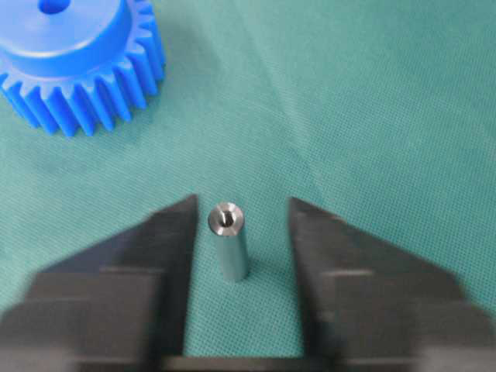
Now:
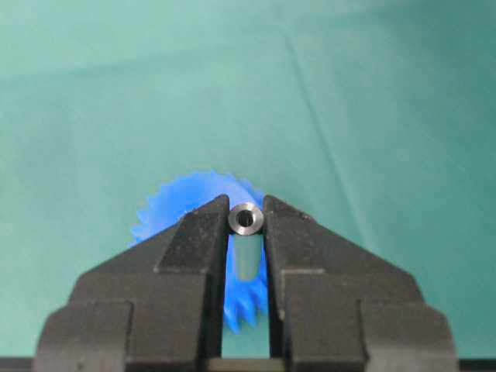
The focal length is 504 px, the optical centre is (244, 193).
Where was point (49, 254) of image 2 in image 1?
out of view
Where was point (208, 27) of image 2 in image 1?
out of view
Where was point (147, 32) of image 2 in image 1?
out of view
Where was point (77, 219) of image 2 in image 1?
out of view
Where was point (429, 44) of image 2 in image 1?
out of view
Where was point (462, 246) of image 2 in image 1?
[358, 28]
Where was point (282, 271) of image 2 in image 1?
on the gripper
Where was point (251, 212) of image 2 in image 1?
moved
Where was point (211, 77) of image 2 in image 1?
out of view
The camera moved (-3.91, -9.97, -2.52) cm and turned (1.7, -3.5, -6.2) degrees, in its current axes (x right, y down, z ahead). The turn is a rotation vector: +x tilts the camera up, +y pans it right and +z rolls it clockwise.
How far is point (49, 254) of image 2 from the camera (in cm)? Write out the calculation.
In image 1: out of view, so can't triangulate
Estimated depth ≈ 29.1 cm
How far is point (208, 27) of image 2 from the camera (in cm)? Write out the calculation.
In image 1: out of view, so can't triangulate
Estimated depth ≈ 37.3 cm
